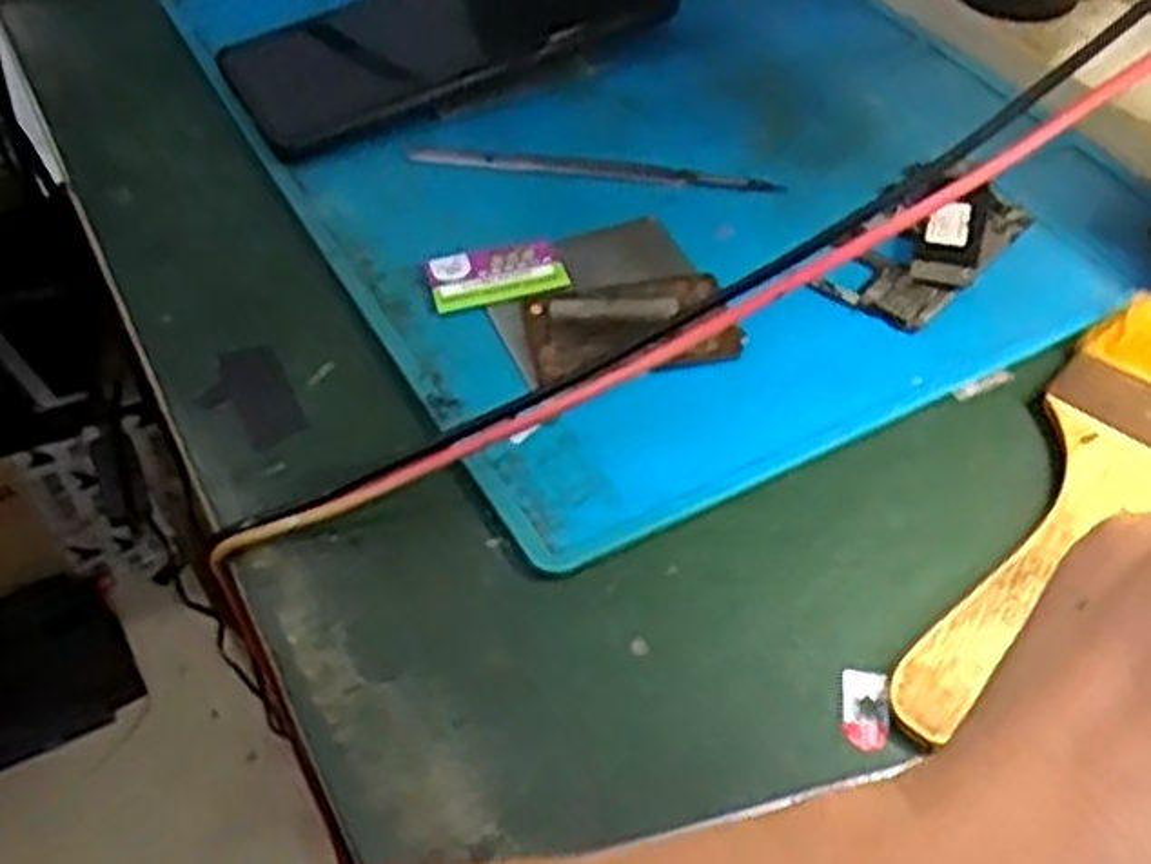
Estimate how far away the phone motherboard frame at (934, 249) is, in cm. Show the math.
Edge pixels: (855, 309), (1025, 211)
Physical size ≈ 6.1 cm
Size in the image = √((1025 - 855)² + (309 - 211)²) = 196 px
Focal length ≈ 1230 px
Distance from the camera = focal length · physical size / size in the image = 1230 · 6.1 / 196 = 38.3 cm
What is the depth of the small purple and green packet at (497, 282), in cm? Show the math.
Edge pixels: (429, 291), (562, 263)
Physical size ≈ 4.2 cm
Size in the image = √((562 - 429)² + (291 - 263)²) = 136 px
Distance from the camera = focal length · physical size / size in the image = 1230 · 4.2 / 136 = 38.0 cm
